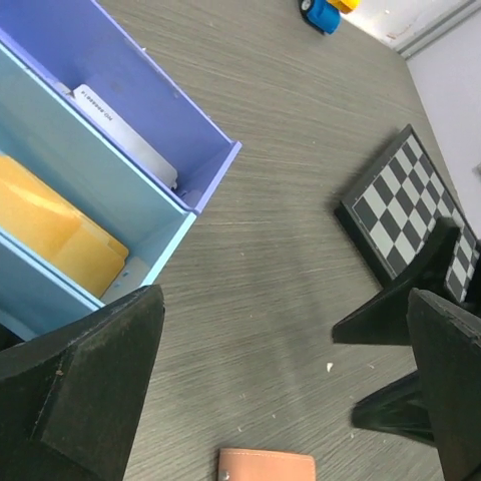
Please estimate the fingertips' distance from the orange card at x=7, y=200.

16.8 cm

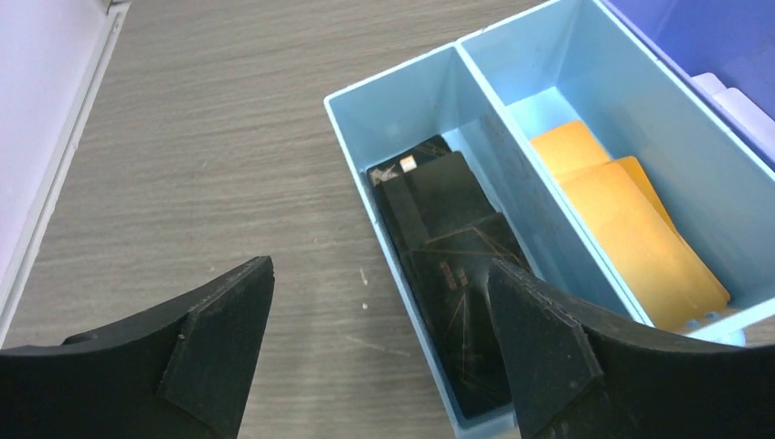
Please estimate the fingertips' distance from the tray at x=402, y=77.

10.9 cm

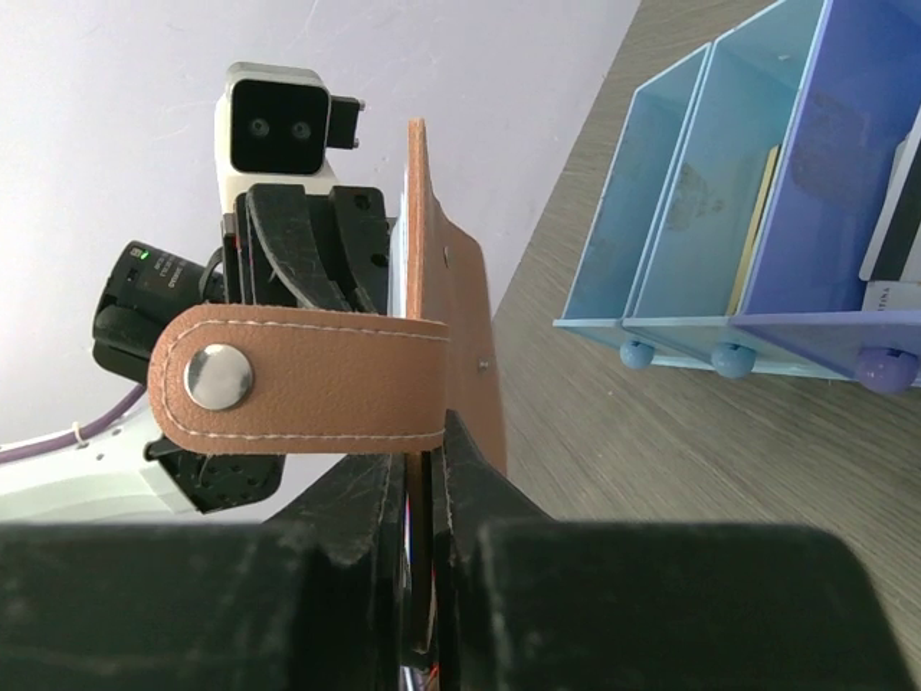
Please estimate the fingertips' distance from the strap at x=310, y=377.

6.6 cm

